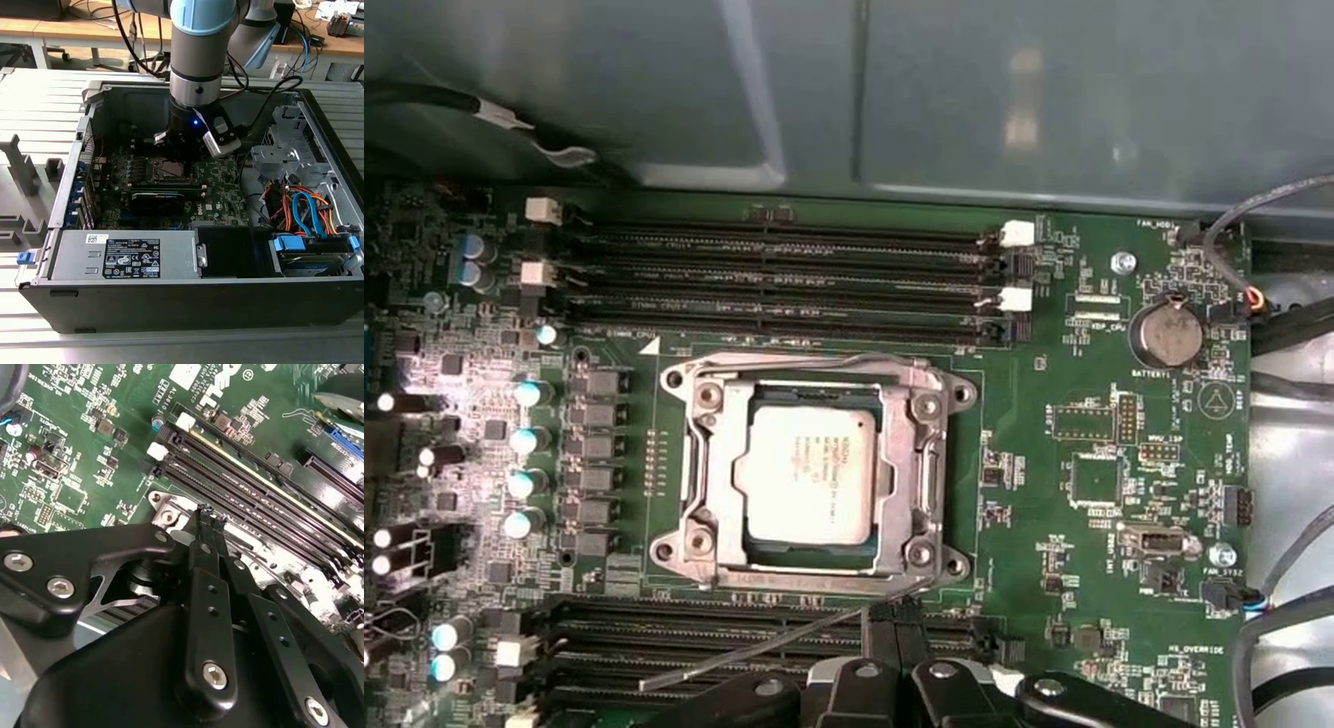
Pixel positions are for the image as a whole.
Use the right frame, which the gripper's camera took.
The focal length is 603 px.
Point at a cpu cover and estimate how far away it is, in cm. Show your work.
Location: (715, 483)
Edge pixels: (684, 465), (945, 478)
Size in the image = √((945 − 684)² + (478 − 465)²) = 261 px
Real size ≈ 8.3 cm
Depth = focal length × real size ÷ size in the image = 603 × 8.3 ÷ 261 = 19.2 cm
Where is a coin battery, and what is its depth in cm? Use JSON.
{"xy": [1165, 332], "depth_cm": 19.2}
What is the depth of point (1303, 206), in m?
0.19
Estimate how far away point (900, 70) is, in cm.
12.7
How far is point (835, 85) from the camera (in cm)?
13.4
